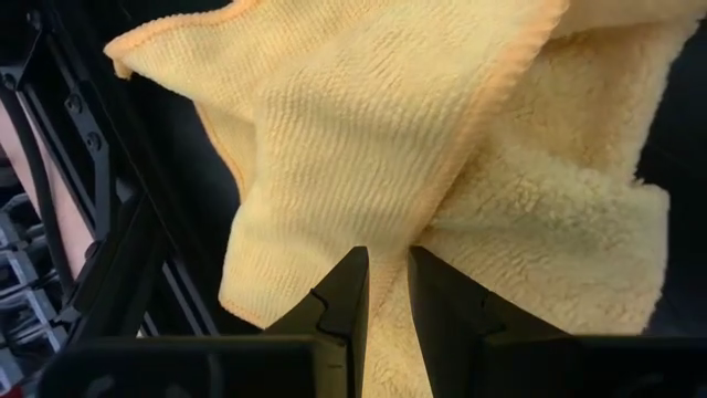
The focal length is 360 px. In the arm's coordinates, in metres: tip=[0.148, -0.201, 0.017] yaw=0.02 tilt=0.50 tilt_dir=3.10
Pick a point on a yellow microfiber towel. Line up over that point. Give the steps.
Yellow microfiber towel: pixel (442, 144)
Going straight down, the gripper lands at: (389, 265)
Error right in the picture ≈ 0.017 m
Error up in the picture ≈ 0.040 m
Picture right, in the arm's axes = (cos(yaw), sin(yaw)) = (cos(0.02), sin(0.02)) = (1.000, 0.020)
Picture up, in the arm's axes = (-sin(yaw), cos(yaw)) = (-0.020, 1.000)
Move = error right · picture right + error up · picture up = 0.017 · (1.000, 0.020) + 0.040 · (-0.020, 1.000) = (0.016, 0.040) m
Goal = tip + move = (0.148, -0.201) + (0.016, 0.040) = (0.164, -0.161) m
Length of the move = √(0.016² + 0.040²) = 0.043 m
Already lined up (within 0.02 m)? 0.043 ≥ 0.02, so no
